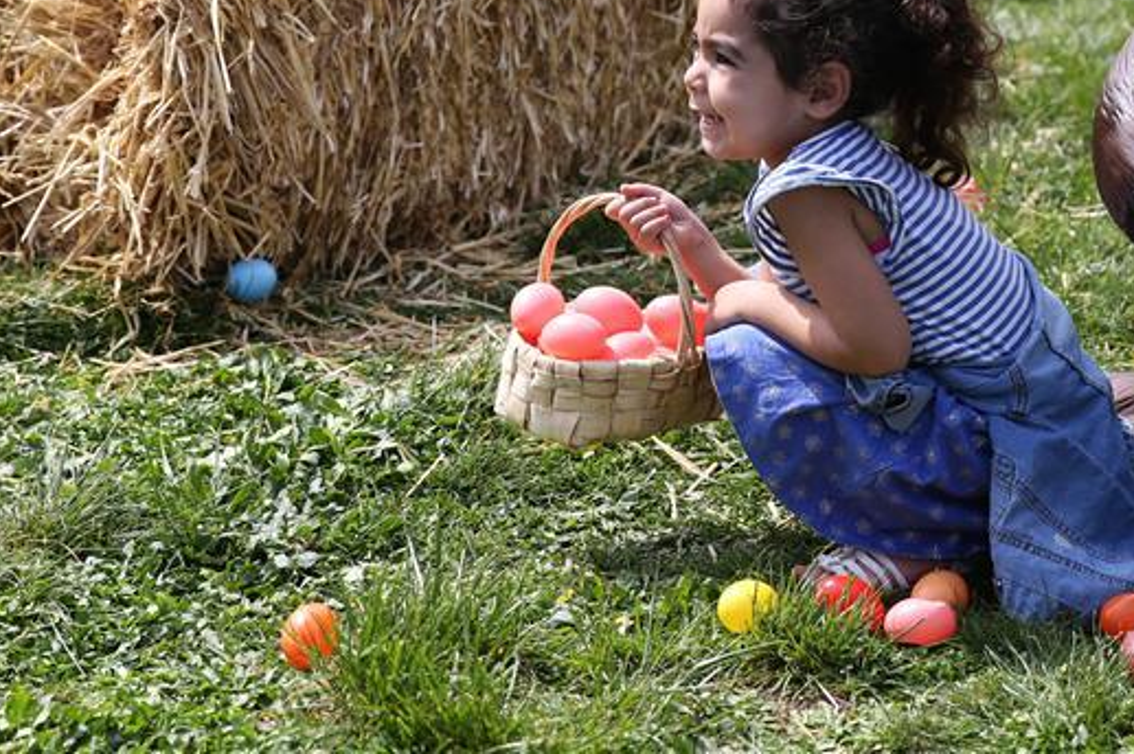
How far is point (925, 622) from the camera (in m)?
6.340
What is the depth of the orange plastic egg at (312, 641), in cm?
625.0
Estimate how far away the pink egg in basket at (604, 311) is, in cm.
733.2
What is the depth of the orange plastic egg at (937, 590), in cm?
649.2
